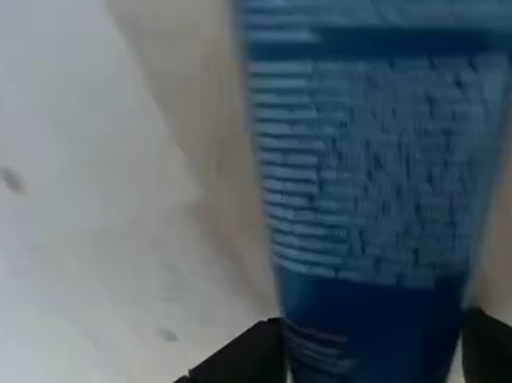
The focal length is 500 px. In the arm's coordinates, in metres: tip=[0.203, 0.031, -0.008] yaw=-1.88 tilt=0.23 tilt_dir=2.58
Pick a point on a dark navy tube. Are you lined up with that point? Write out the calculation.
Dark navy tube: at (381, 40)
Where the gripper would land: (372, 327)
Gap right in the image ≈ -0.002 m
Gap up in the image ≈ 0.062 m
Image right, in the arm's axes = (cos(yaw), sin(yaw)) = (cos(-1.88), sin(-1.88)) = (-0.304, -0.953)
Image up, in the arm's axes = (-sin(yaw), cos(yaw)) = (0.953, -0.304)
Move = gap right × image right + gap up × image up = -0.002 × (-0.304, -0.953) + 0.062 × (0.953, -0.304) = (0.060, -0.017) m
Goal = tip + move = (0.203, 0.031) + (0.060, -0.017) = (0.263, 0.014) m
Length of the move = √(0.060² + (-0.017)²) = 0.062 m
Lined up (within 0.02 m)? 0.062 ≥ 0.02, so no
